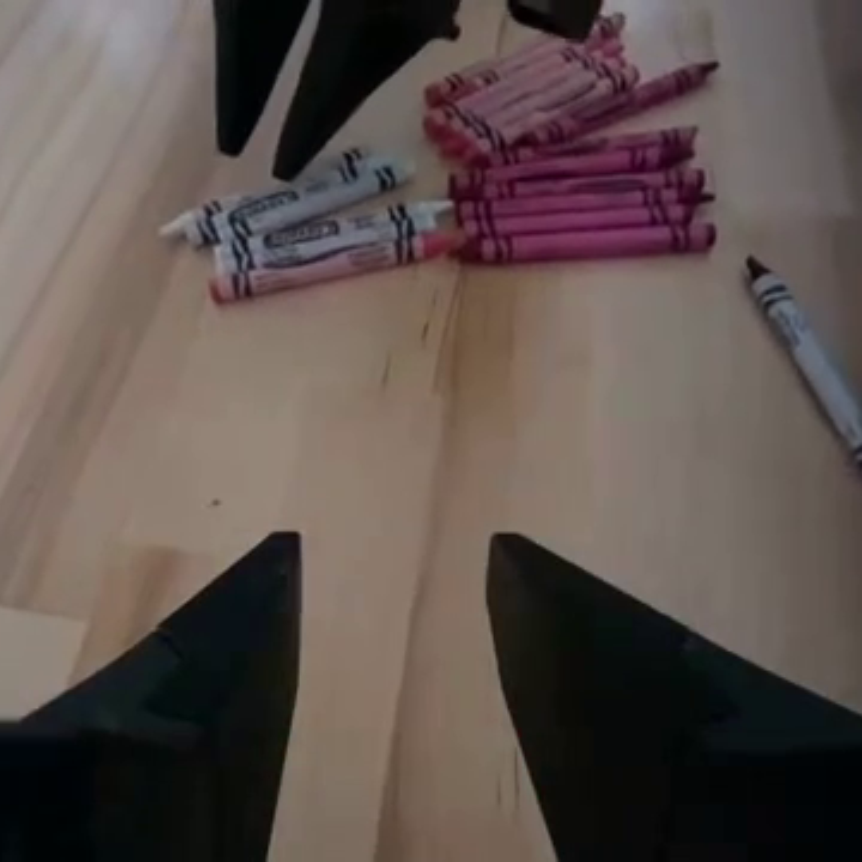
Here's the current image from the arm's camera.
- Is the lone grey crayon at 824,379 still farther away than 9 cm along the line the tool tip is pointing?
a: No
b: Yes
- b
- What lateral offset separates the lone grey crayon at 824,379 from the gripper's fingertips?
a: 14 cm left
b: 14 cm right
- b
